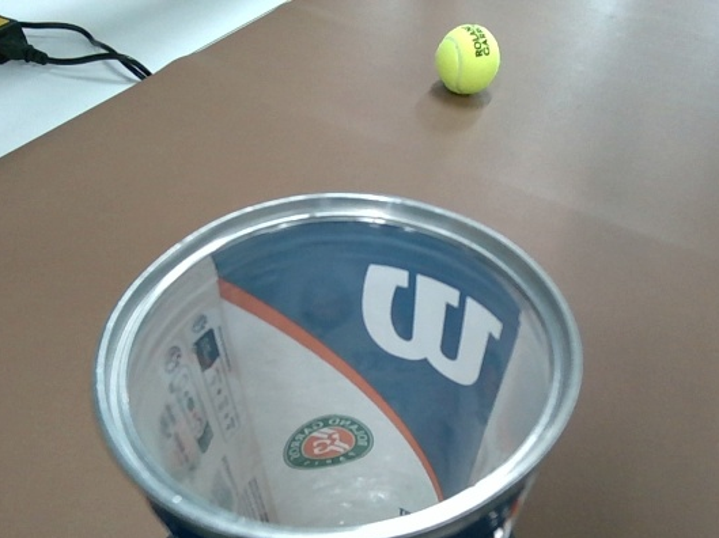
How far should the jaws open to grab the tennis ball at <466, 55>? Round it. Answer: 7 centimeters
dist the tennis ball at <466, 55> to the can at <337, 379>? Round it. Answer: 49 centimeters
